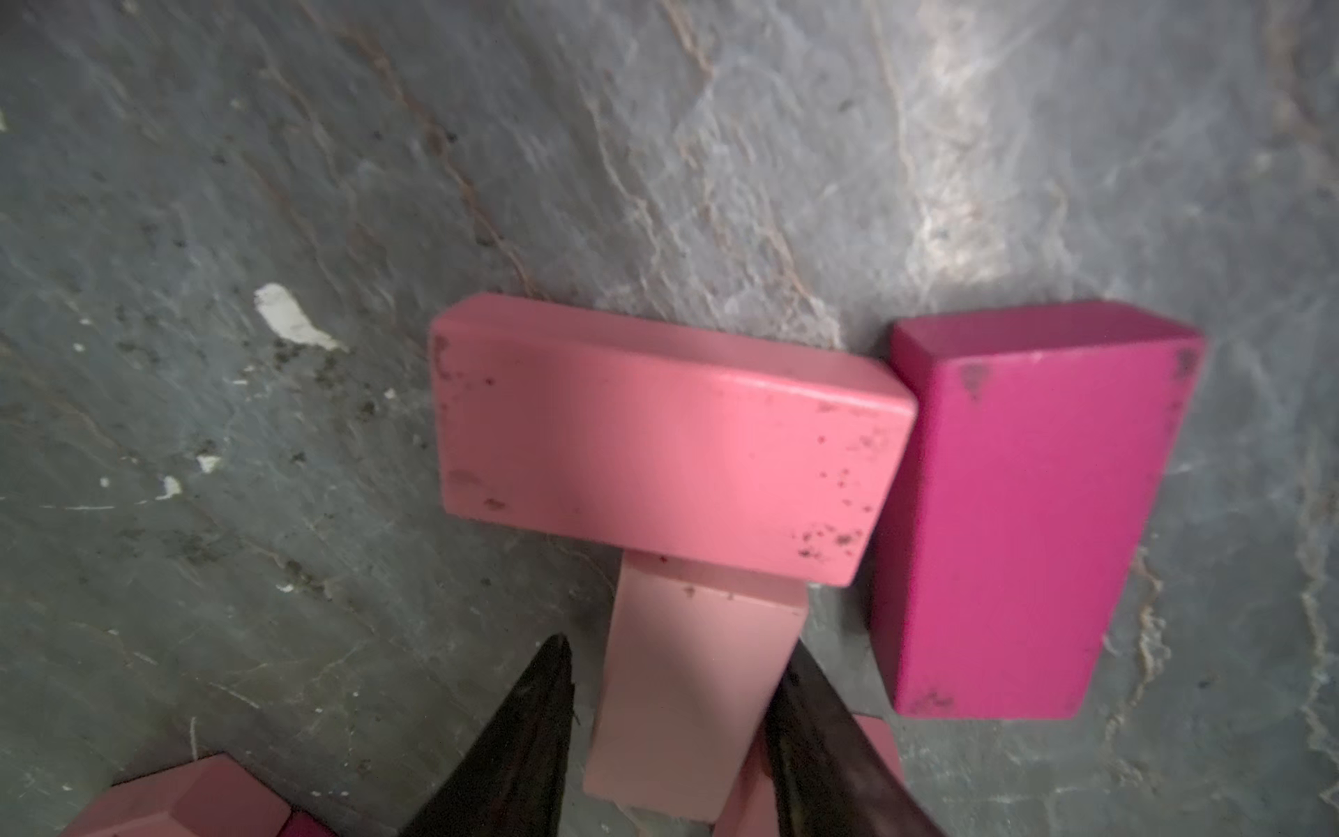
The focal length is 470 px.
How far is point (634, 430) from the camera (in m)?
0.060
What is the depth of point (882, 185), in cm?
6.0
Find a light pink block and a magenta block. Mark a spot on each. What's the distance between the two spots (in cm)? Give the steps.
Light pink block: pixel (690, 688), depth ~ 7.6 cm
Magenta block: pixel (1015, 506), depth ~ 6.0 cm
Gap across the image ~ 5.2 cm
Depth gap = 7.6 - 6.0 = 1.6 cm
Total distance = sqrt(gap across the image**2 + depth gap**2) = sqrt(5.2**2 + 1.6**2) = 5.4 cm
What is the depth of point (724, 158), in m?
0.060
